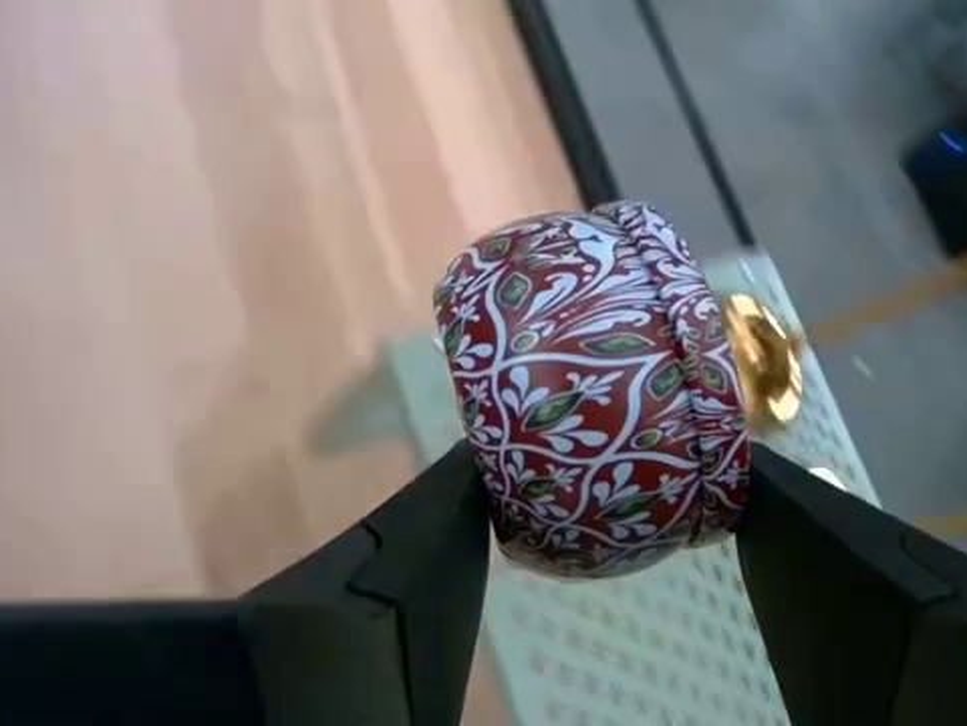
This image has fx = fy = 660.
the candle at pixel (595, 390) overall length (mm) = 54
object width the candle at pixel (595, 390) (mm) = 37
the candle at pixel (595, 390) range from camera (mm) = 85
